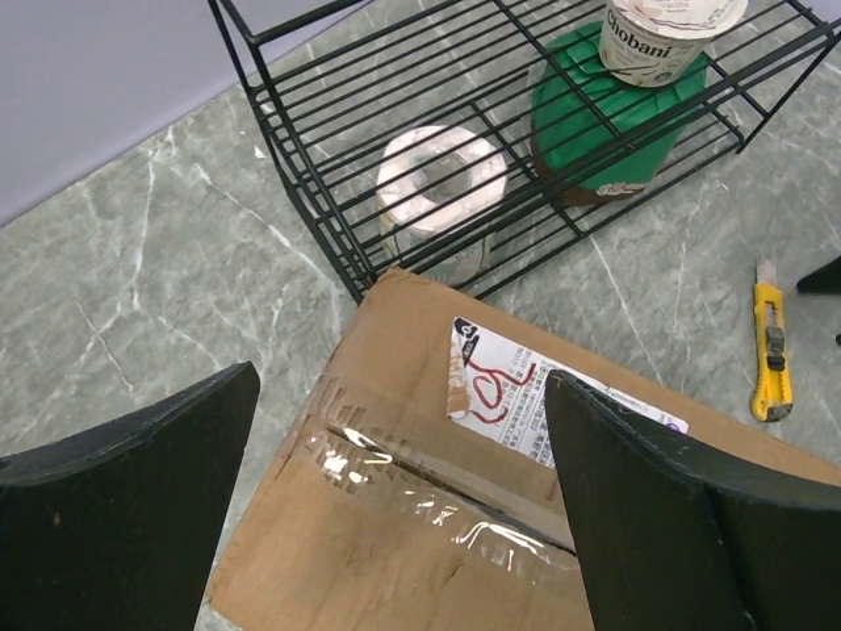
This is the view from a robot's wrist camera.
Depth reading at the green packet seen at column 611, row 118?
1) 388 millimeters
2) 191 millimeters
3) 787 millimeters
1
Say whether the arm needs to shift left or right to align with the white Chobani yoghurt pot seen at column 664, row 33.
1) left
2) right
2
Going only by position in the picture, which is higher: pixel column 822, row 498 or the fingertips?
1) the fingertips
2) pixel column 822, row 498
1
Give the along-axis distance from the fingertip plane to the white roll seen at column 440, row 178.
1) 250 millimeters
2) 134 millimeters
1
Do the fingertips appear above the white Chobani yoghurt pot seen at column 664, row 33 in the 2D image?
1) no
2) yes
1
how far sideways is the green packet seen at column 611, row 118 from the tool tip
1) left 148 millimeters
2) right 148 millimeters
2
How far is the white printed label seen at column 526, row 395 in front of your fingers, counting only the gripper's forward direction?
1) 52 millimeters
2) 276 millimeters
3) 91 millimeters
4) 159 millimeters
1
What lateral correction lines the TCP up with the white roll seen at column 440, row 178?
right 19 millimeters
